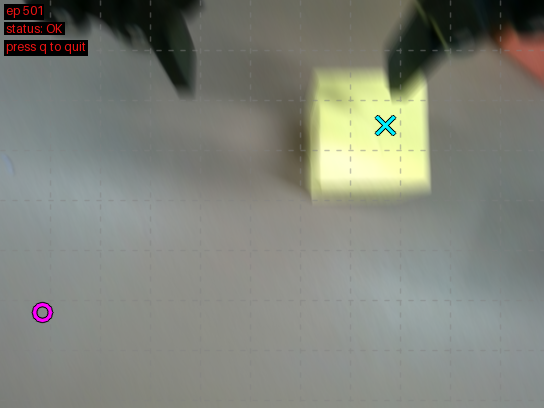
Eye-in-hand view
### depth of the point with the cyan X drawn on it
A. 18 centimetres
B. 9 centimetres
A

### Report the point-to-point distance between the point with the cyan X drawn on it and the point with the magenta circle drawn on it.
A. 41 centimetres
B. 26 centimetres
B

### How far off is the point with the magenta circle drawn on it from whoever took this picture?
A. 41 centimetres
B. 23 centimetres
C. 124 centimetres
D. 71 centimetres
B

